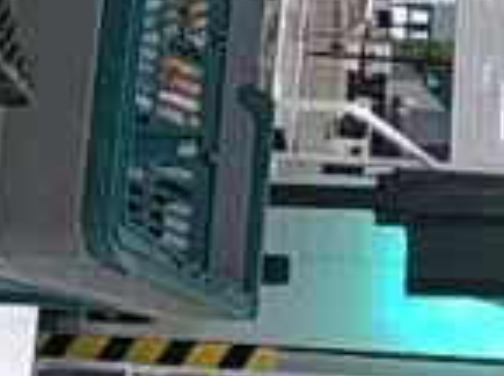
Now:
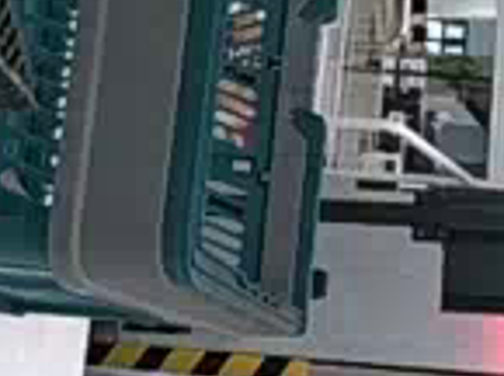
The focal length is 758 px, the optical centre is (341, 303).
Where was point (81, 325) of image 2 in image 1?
[29, 315]
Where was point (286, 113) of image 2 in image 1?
[233, 91]
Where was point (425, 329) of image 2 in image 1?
[388, 313]
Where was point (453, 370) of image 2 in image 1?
[420, 355]
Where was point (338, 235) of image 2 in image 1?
[302, 220]
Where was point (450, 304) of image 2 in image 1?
[414, 288]
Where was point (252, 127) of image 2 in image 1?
[202, 107]
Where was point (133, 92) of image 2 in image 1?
[48, 60]
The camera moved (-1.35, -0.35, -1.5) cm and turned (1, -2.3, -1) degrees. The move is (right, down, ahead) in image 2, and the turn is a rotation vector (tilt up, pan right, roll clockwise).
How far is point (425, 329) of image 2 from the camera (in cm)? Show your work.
Same point in image 1: (388, 313)
Lens distortion: small
Corrected for the turn = (388, 313) rotated by (-1, 2.3, 1) degrees = (418, 327)
Disparity in x = 418 - 425 = -7 px, too small to triangulate
Estimated depth: about 233.0 cm
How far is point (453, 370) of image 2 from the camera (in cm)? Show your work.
Same point in image 1: (420, 355)
Lens distortion: small
Corrected for the turn = (420, 355) rotated by (-1, 2.3, 1) degrees = (450, 370)
Disparity in x = 450 - 453 = -3 px, too small to triangulate
Estimated depth: about 231.3 cm
